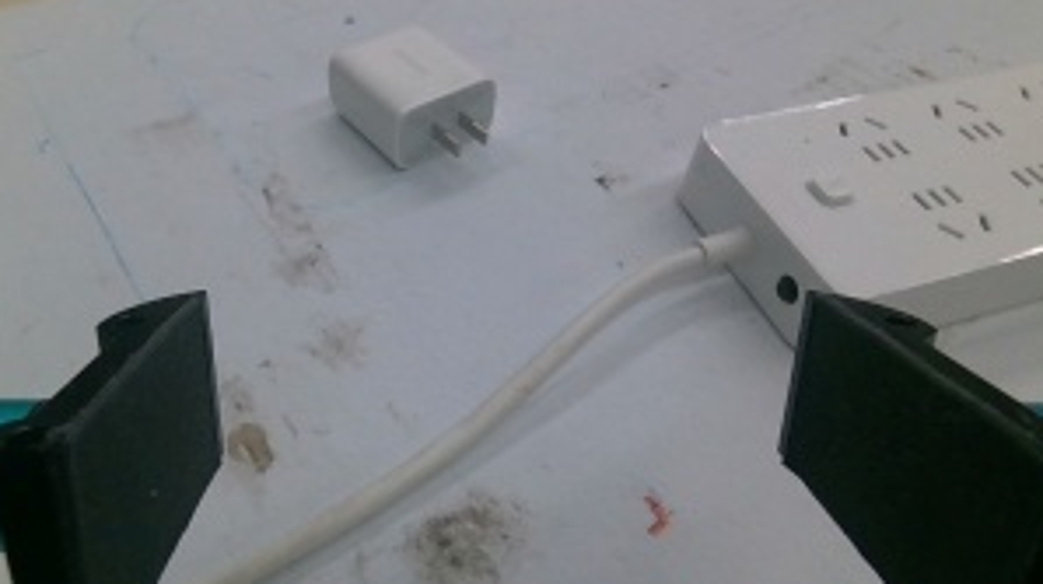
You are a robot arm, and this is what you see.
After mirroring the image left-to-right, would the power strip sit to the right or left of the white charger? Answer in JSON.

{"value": "left"}

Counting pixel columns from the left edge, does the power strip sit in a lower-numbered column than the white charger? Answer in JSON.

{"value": "no"}

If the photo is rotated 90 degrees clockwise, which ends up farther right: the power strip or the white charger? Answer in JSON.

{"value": "the white charger"}

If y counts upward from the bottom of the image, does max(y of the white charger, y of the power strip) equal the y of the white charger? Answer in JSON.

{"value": "yes"}

